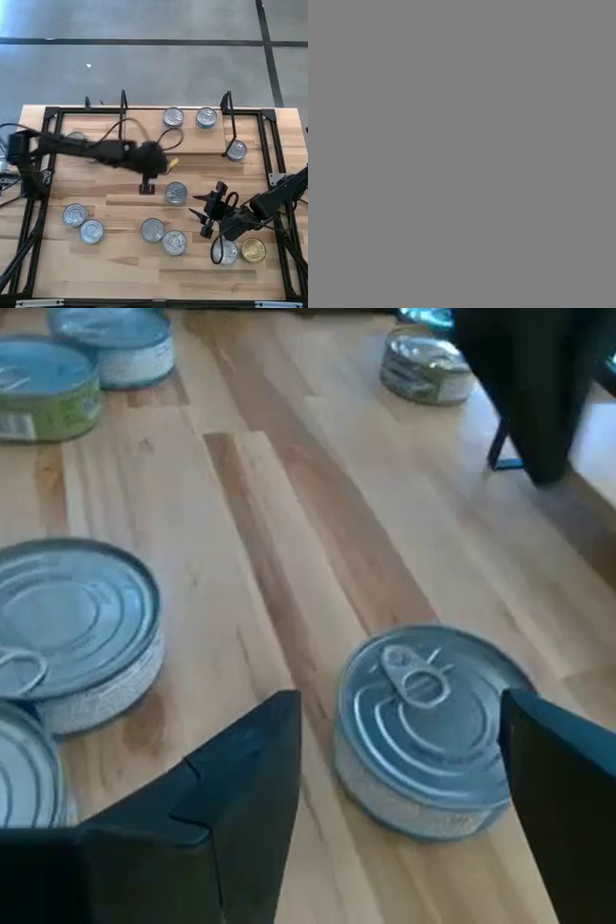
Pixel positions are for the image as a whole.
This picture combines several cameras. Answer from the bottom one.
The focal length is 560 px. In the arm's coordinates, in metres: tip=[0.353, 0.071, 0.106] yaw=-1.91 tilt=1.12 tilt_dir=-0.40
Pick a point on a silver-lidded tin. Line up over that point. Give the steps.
Silver-lidded tin: at (430, 724)
Where the gripper would land: (342, 899)
Gap right in the picture ≈ 0.030 m
Gap up in the picture ≈ 0.056 m
Picture right, in the arm's axes = (cos(yaw), sin(yaw)) = (cos(-1.91), sin(-1.91)) = (-0.333, -0.943)
Picture up, in the arm's axes = (-sin(yaw), cos(yaw)) = (0.943, -0.333)
Move = gap right * picture right + gap up * picture up = 0.030 * (-0.333, -0.943) + 0.056 * (0.943, -0.333) = (0.043, -0.047) m
Goal = tip + move = (0.353, 0.071) + (0.043, -0.047) = (0.396, 0.024) m
Length of the move = sqrt(0.043^2 + (-0.047)^2) = 0.064 m
Lined up before the move (within 0.02 m)? 0.064 >= 0.02, so no
